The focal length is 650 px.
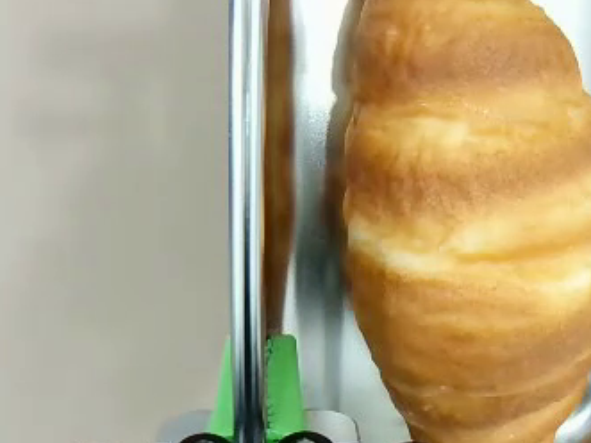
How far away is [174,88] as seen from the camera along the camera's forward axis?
0.280 m

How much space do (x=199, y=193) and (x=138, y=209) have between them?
0.030 meters

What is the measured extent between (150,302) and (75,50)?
0.123 meters

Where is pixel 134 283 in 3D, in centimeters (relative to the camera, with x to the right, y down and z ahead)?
(-7.6, 2.9, 30.0)

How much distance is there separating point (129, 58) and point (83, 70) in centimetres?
2.3

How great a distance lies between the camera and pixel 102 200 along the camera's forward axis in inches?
11.46

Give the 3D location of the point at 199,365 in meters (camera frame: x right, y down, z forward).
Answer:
(-0.047, 0.071, 0.311)

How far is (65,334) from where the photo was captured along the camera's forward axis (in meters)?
0.306

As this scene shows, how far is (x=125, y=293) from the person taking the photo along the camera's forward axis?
30.1cm

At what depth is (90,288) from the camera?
0.301 metres

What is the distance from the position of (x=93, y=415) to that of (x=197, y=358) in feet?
0.220

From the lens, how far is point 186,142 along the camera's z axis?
0.936ft

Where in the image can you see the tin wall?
(250, 124)

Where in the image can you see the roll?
(484, 217)

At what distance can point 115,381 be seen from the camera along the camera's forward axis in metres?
0.312

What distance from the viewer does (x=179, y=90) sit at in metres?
0.280
